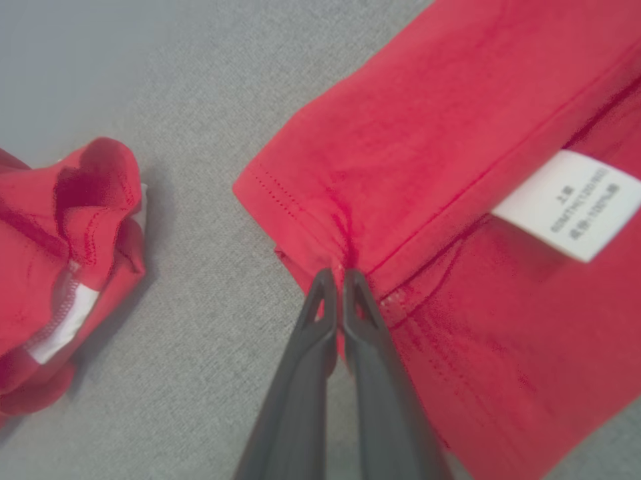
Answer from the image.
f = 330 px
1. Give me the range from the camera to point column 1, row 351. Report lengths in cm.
Approx. 14.5 cm
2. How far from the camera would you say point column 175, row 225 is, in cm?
Approx. 18.1 cm
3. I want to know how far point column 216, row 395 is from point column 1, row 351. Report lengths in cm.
Approx. 9.6 cm
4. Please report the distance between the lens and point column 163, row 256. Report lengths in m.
Approx. 0.179 m
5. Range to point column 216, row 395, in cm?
Approx. 14.5 cm
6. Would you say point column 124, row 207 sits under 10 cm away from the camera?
No
